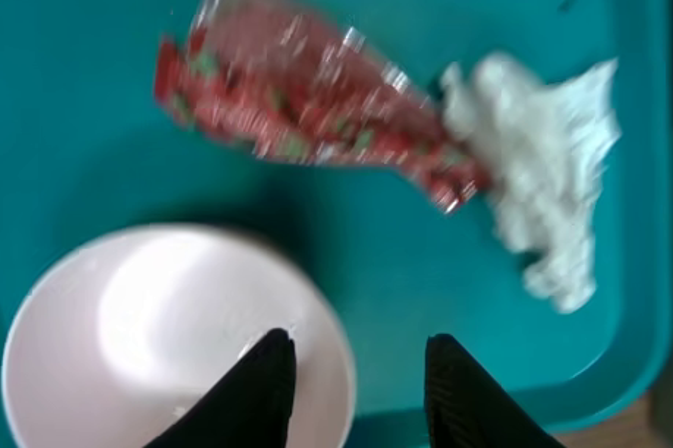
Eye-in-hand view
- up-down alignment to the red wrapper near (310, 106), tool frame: up by 0.9 inches
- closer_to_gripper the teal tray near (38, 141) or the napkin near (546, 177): the napkin
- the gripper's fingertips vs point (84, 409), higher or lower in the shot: higher
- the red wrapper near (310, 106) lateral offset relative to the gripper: left by 0.7 inches
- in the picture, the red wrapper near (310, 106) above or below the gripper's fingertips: above
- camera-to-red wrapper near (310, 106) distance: 6.7 inches
